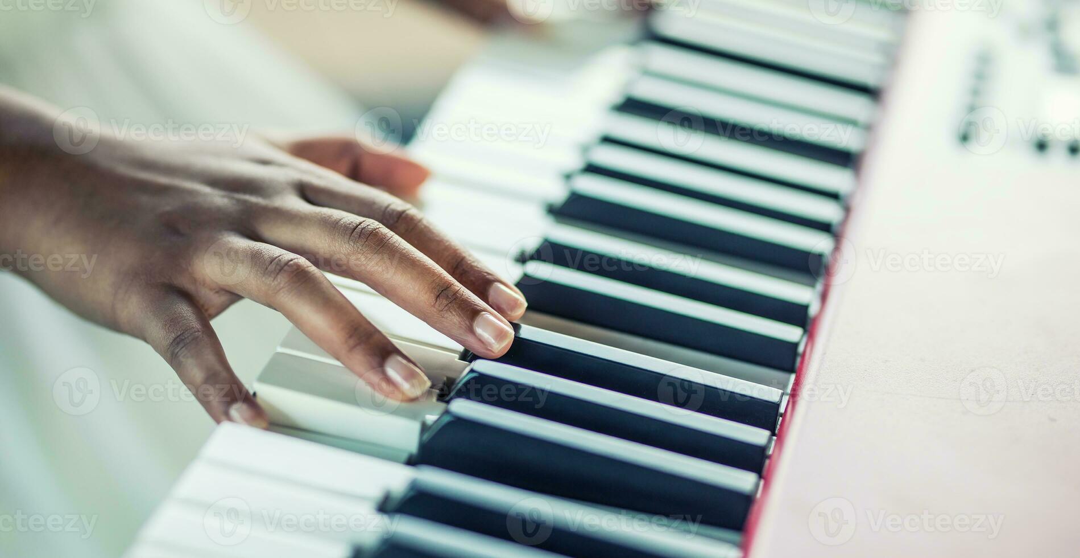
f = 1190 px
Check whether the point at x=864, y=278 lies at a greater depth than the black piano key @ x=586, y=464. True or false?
true
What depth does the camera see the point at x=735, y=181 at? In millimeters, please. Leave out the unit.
439
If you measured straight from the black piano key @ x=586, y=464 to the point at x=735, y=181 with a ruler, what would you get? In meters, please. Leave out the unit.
0.15
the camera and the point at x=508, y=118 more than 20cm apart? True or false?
true
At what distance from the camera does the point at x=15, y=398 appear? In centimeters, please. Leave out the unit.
43
